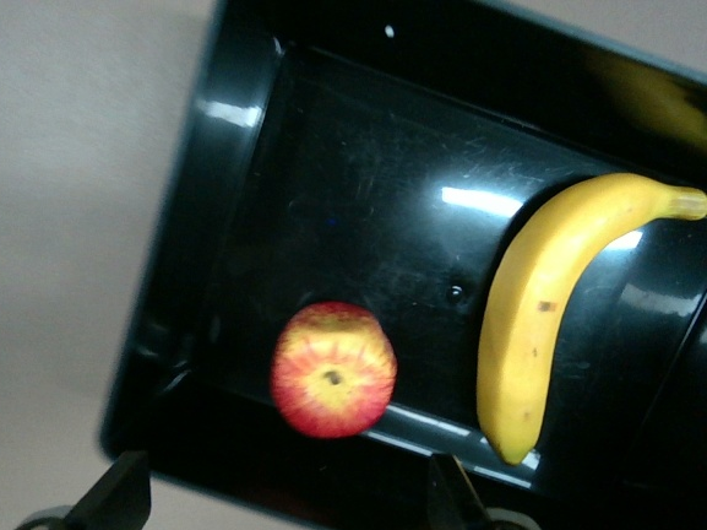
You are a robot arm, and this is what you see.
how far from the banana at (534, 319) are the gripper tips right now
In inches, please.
Looks like 6.7 inches.
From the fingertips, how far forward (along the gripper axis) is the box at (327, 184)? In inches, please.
Something like 5.5 inches.
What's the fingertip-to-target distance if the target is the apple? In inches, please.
That's about 3.3 inches.
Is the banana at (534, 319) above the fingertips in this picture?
Yes.
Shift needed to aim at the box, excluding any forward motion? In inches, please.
You'd go 0.6 inches right and 4.8 inches up.
